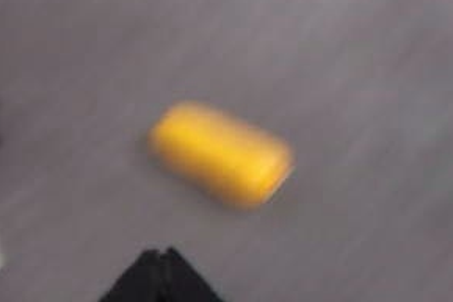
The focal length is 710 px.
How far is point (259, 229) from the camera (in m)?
0.612
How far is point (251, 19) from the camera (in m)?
0.849
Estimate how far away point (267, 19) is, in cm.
84.9
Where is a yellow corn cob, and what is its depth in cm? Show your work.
Pixel: (221, 154)
Opposite edges: (155, 122), (281, 185)
Apparent size = √((281 − 155)² + (185 − 122)²) = 141 px
Real size ≈ 13.5 cm
Depth = focal length × real size / apparent size = 710 × 13.5 / 141 = 68.0 cm
